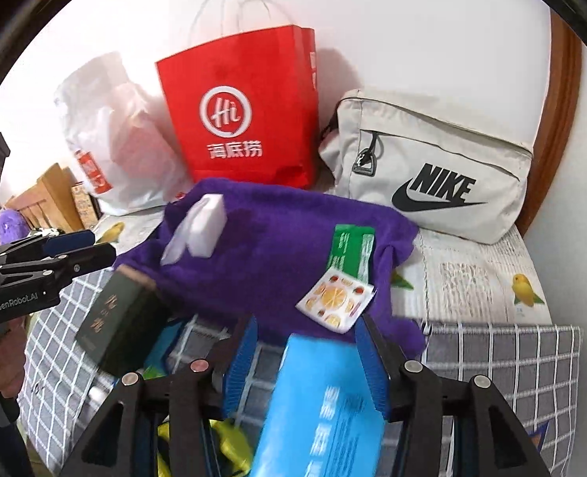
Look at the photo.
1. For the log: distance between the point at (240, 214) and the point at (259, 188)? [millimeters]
51 millimeters
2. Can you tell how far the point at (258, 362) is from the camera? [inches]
8.7 inches
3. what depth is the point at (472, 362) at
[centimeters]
17.8 centimeters
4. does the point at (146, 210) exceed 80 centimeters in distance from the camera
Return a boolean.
false
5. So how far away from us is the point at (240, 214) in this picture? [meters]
0.379 meters
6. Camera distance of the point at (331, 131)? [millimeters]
377 millimeters
